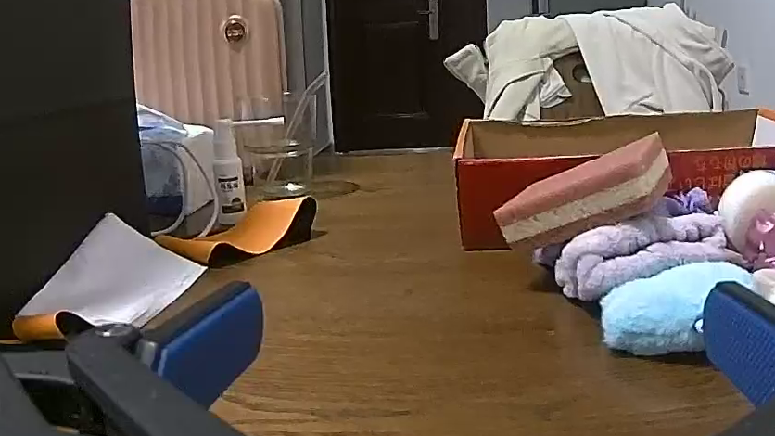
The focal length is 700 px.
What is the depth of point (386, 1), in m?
5.021
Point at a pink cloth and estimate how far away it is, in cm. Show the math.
Pixel: (634, 250)
Endpoints: (555, 276), (721, 228)
Span in pixels = √((721 - 555)² + (276 - 228)²) = 173 px
Real span ≈ 10.6 cm
Distance from the camera = focal length · real span / span in pixels = 700 · 10.6 / 173 = 42.9 cm
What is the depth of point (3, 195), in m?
0.357
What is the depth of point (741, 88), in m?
2.201
